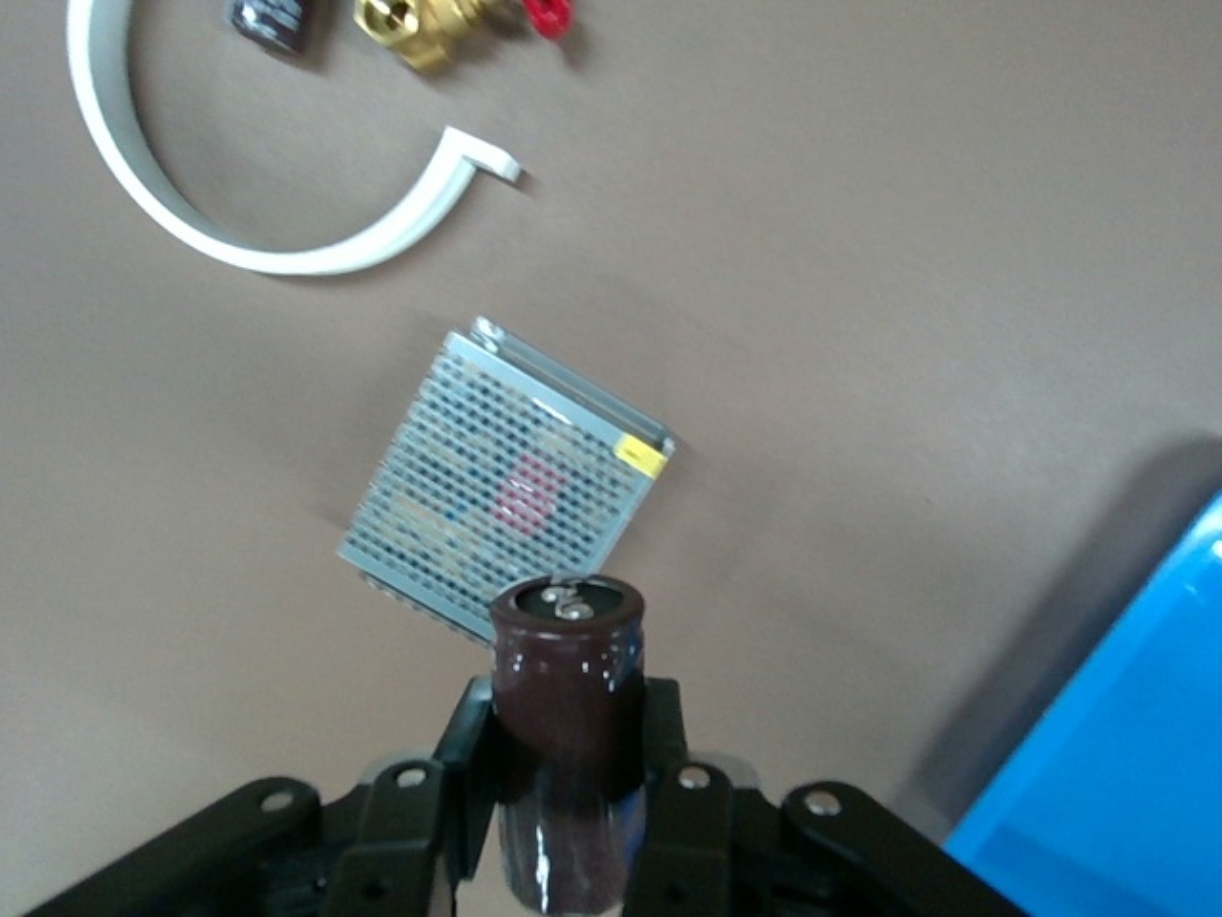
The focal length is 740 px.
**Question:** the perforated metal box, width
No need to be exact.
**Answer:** approximately 10 cm

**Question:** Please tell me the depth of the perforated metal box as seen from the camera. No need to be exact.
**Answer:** approximately 30 cm

